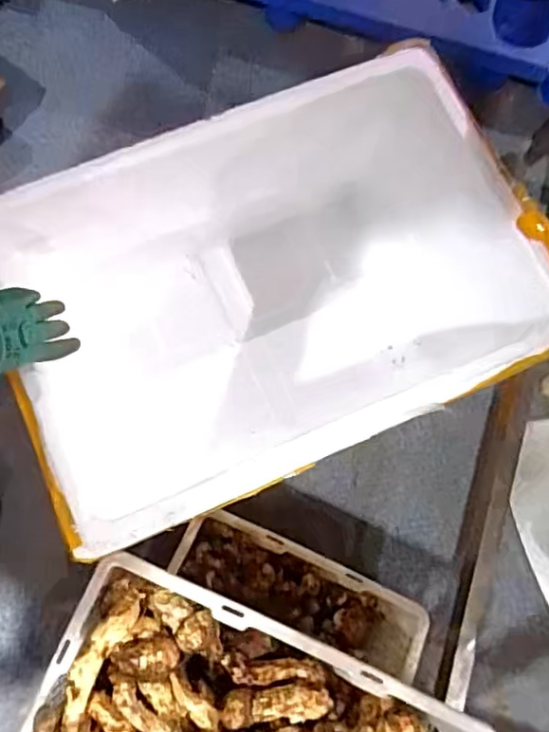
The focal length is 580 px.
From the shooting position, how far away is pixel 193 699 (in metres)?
0.632

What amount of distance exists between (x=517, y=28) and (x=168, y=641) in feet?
3.784

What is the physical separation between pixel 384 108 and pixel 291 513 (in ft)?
1.959

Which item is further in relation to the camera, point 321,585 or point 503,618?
point 503,618

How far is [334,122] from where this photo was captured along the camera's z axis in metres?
0.755

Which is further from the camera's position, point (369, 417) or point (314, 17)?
point (314, 17)

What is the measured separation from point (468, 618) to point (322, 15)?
3.260ft

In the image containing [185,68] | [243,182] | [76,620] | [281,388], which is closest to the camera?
[76,620]

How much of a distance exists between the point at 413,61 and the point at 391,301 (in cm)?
36.5

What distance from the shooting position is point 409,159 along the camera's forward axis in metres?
0.816

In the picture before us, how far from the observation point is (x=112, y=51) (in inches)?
41.66

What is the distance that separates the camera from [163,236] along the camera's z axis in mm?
916

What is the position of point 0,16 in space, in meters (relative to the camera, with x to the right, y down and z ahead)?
(-0.516, -0.659, 1.021)

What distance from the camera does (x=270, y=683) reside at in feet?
2.160

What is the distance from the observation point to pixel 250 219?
3.100 feet

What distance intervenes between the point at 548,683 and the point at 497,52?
104.8 cm

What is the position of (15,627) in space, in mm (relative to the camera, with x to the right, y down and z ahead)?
(-402, 403, 881)

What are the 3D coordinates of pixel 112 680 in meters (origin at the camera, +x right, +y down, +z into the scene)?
(-0.180, 0.343, 0.638)

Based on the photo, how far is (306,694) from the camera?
653 mm

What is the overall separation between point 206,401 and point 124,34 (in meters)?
0.718

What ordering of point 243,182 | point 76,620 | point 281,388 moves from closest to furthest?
point 76,620 < point 243,182 < point 281,388

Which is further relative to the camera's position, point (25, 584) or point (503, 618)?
point (503, 618)

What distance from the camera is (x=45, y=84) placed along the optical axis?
1.029 metres
